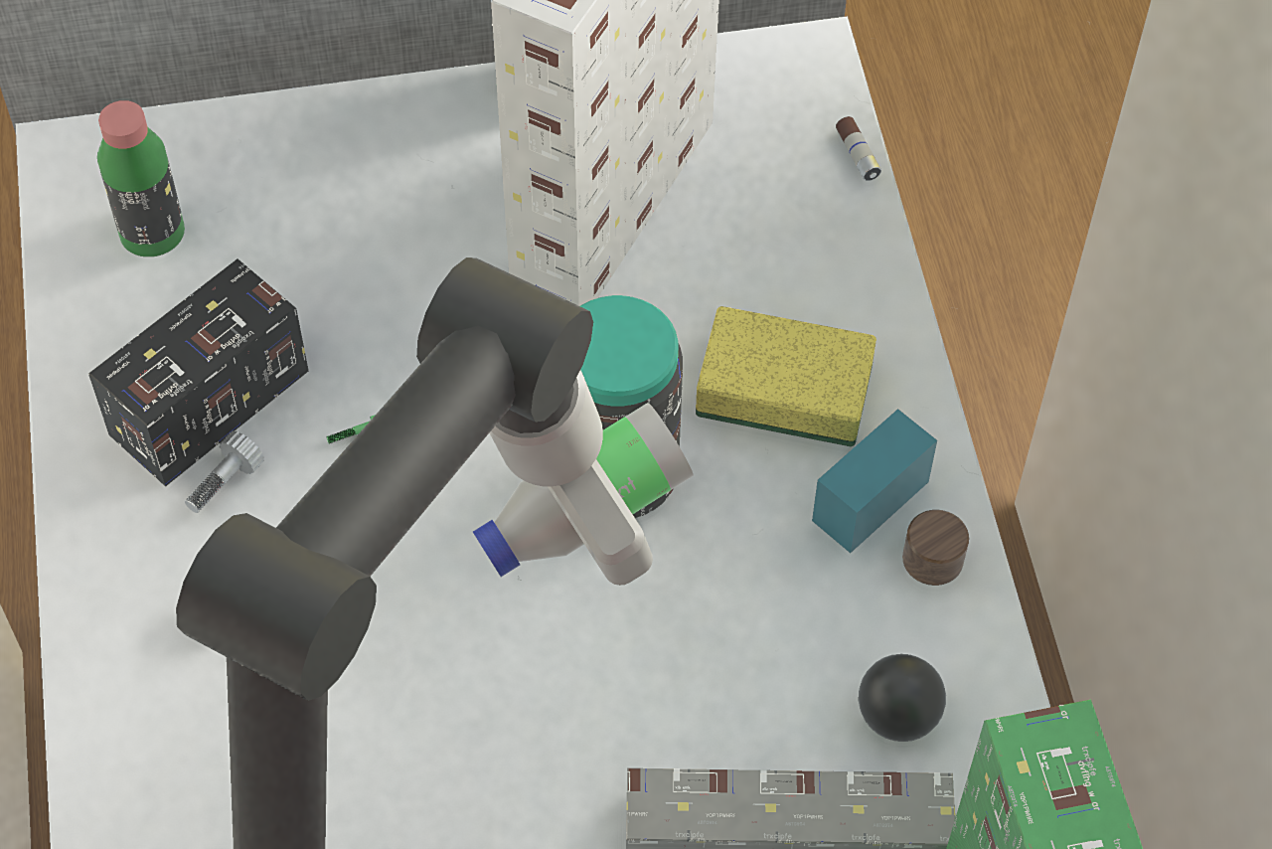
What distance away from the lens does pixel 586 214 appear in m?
1.56

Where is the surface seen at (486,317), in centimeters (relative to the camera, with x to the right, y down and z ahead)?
(-6.8, -4.9, 109.9)

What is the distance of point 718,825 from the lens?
140.8cm

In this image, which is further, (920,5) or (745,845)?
(920,5)

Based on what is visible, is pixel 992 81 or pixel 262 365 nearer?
pixel 262 365

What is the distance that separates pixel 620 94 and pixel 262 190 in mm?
317

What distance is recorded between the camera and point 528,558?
1337 millimetres

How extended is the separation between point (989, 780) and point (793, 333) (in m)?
0.44

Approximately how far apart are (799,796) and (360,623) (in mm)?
475

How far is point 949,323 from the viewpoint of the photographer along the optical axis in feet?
8.62

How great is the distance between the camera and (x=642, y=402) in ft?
4.76

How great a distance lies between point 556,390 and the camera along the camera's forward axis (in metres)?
1.12

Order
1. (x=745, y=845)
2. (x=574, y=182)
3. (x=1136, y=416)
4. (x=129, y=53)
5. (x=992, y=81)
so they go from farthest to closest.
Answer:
(x=992, y=81), (x=1136, y=416), (x=129, y=53), (x=574, y=182), (x=745, y=845)

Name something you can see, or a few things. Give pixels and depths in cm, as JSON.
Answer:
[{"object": "bolt", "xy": [233, 461], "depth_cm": 156.2}, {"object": "box", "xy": [595, 126], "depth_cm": 150.2}]

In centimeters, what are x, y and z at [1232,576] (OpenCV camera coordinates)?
(46.1, 11.7, 186.5)

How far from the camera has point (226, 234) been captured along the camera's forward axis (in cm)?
168.5

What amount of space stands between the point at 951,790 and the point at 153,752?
0.48 m

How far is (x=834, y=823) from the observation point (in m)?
1.41
